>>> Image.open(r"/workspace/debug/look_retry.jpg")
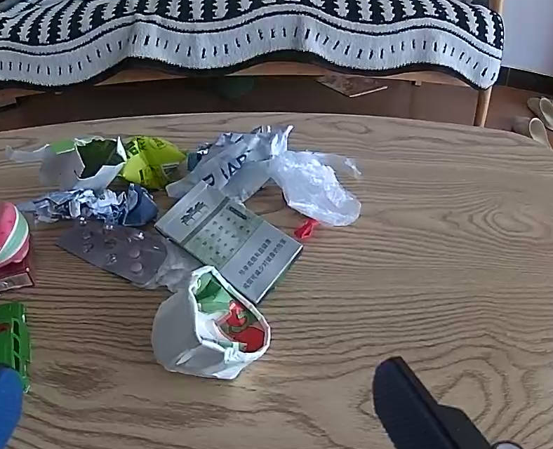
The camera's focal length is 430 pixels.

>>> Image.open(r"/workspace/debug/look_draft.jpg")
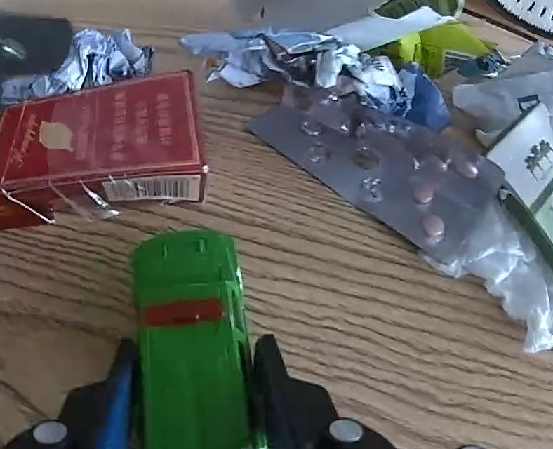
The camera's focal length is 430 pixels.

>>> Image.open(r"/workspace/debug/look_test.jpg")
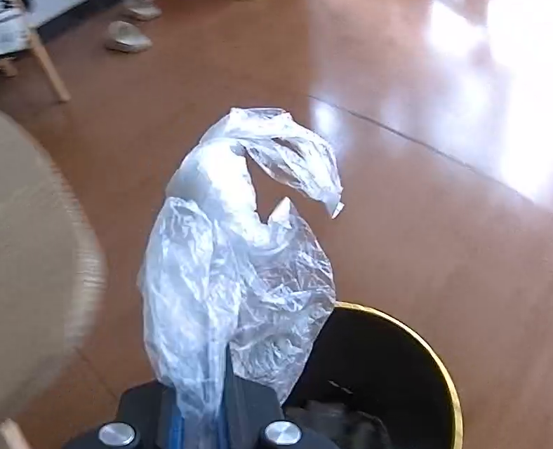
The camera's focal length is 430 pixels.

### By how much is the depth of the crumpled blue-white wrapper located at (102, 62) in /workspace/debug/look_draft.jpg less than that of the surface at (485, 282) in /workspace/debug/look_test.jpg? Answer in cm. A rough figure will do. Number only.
52

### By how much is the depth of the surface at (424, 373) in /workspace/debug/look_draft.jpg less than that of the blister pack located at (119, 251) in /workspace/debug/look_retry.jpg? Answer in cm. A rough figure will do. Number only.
20

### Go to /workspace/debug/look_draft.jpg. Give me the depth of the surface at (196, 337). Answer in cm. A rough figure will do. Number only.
11

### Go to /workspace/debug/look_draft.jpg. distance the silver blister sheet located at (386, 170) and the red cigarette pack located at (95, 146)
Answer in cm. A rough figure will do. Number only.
12

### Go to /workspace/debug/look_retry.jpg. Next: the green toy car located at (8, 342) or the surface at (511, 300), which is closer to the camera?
green toy car located at (8, 342)

